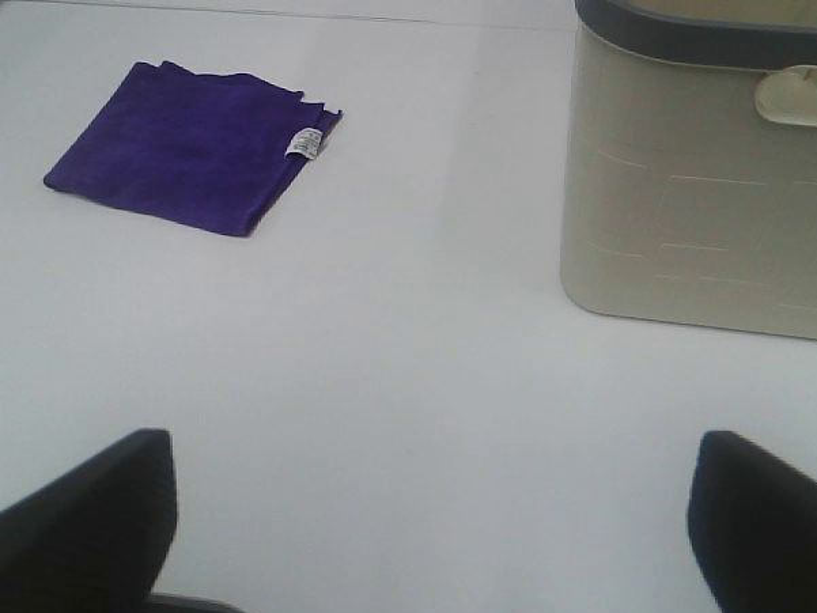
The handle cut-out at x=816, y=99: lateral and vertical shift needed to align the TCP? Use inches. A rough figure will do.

7 right, 2 up

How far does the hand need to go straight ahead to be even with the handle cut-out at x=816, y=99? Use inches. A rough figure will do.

9

